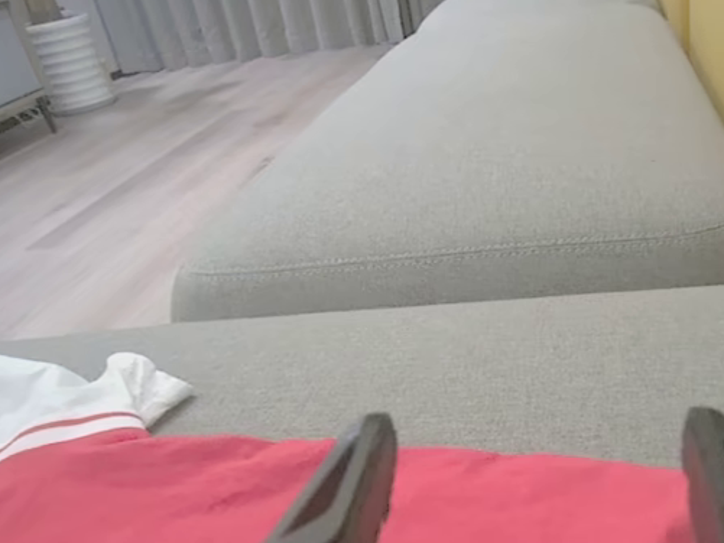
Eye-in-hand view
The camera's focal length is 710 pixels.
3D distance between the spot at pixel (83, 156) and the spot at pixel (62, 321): 1393 mm.
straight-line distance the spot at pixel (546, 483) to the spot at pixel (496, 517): 26 mm.
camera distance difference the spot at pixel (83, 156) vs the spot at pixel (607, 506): 2544 mm.
